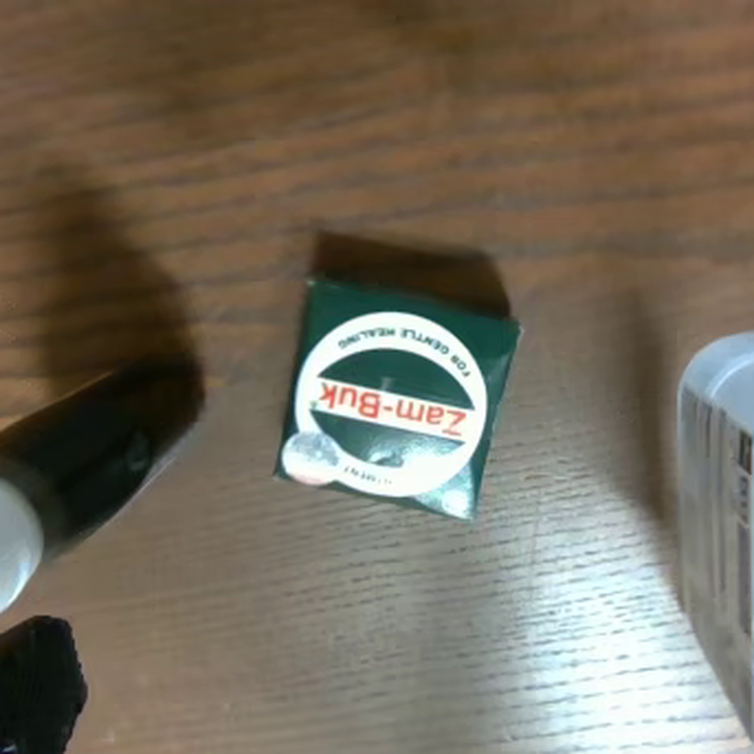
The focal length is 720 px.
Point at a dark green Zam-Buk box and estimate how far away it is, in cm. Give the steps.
Pixel: (403, 355)
Edge pixels: (295, 376), (495, 420)
Span in the image = sqrt((495 - 295)**2 + (420 - 376)**2) = 205 px
Physical span ~ 6.0 cm
Distance from the camera = focal length * physical span / span in the image = 720 * 6.0 / 205 = 21.1 cm
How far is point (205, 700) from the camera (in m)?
0.27
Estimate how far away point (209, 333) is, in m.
0.23
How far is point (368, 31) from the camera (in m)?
0.21
